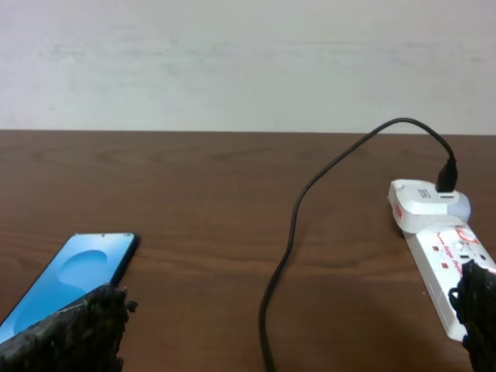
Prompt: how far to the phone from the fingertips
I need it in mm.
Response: 299 mm.

